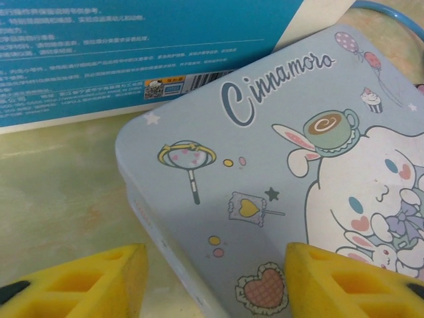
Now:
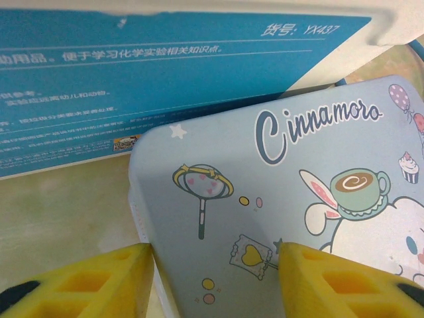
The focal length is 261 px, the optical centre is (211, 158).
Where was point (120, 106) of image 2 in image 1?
[151, 36]
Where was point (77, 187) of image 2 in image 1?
[115, 135]
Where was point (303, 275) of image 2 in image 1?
on the gripper
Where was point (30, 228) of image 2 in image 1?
[79, 165]
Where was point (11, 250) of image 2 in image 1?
[66, 180]
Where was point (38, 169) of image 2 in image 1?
[86, 113]
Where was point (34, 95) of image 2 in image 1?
[96, 12]
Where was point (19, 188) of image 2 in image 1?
[70, 135]
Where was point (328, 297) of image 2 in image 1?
on the gripper
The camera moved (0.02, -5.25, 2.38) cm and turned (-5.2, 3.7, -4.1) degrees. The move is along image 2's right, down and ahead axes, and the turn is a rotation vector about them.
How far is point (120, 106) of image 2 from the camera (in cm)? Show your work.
Match in image 1: (151, 36)
Lens distortion: small
With the camera's turn undone = (151, 36) rotated by (5.2, -3.7, 4.1) degrees = (140, -2)
Disparity in y = -2 − 106 = -108 px
Pixels from centre = -2 − 158 = -160 px
Depth = (focal length × move down − pixels from centre × move ahead) / disparity = (261 × (-5.25) − (-160) × 2.38) / (-108) = (-1370.25 − (-380.8)) / (-108) = -989.45 / (-108) = 9.2 cm
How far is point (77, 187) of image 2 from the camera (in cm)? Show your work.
Match in image 1: (115, 135)
Lens distortion: small
With the camera's turn undone = (115, 135) rotated by (5.2, -3.7, 4.1) degrees = (97, 102)
Disparity in y = 102 − 187 = -85 px
Pixels from centre = 102 − 158 = -56 px
Depth = (focal length × move down − pixels from centre × move ahead) / disparity = (261 × (-5.25) − (-56) × 2.38) / (-85) = (-1370.25 − (-133.28)) / (-85) = -1236.97 / (-85) = 14.6 cm
